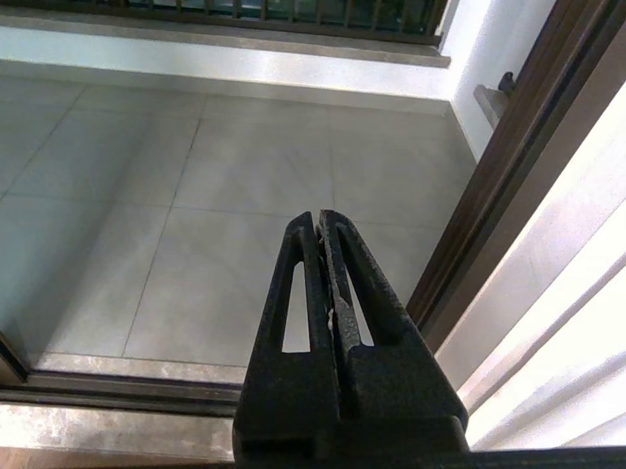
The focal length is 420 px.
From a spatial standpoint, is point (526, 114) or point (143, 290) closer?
point (526, 114)

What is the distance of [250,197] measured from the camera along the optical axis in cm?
155.7

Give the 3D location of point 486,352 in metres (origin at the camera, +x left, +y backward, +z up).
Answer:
(-0.243, -0.608, -0.166)

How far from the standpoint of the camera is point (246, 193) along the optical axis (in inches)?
61.64

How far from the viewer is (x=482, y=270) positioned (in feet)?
1.94

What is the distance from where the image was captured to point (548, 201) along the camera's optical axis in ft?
1.62

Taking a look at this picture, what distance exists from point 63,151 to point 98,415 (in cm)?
109.7

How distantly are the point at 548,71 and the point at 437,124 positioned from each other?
1598 mm

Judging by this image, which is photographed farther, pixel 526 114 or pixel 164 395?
pixel 164 395

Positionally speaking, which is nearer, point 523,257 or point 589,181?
point 589,181

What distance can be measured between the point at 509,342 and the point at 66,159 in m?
1.65

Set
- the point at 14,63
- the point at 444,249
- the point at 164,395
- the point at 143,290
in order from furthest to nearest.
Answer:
the point at 14,63 → the point at 143,290 → the point at 164,395 → the point at 444,249

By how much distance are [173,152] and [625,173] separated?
155.5 centimetres

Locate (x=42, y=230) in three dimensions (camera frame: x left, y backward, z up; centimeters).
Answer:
(91.6, -135.3, 1.4)

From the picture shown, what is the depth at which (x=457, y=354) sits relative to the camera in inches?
27.11

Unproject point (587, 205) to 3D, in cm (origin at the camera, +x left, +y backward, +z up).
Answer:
(-27.5, -44.0, 2.9)

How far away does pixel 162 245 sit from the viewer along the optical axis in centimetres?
136.9

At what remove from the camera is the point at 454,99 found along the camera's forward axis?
6.954 ft

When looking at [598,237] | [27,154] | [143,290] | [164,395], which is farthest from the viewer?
[27,154]

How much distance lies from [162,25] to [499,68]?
1.48 meters

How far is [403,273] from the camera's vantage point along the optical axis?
139.5 centimetres

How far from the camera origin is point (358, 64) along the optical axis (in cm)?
199.9

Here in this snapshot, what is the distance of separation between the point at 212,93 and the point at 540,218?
1.75 meters
